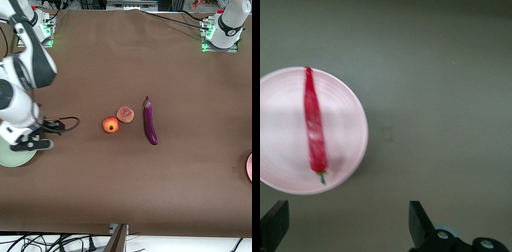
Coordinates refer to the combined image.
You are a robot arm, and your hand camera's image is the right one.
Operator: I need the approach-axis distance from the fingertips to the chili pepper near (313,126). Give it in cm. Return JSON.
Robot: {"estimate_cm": 16.5}
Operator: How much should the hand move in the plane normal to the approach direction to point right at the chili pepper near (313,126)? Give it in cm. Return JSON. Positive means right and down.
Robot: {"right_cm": -6.8, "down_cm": -5.0}
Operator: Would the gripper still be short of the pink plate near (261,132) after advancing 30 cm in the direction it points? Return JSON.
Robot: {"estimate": false}
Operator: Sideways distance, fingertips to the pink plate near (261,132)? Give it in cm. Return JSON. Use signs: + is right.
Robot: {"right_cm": -14.8}
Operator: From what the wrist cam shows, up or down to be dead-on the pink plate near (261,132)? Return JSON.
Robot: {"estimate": "up"}
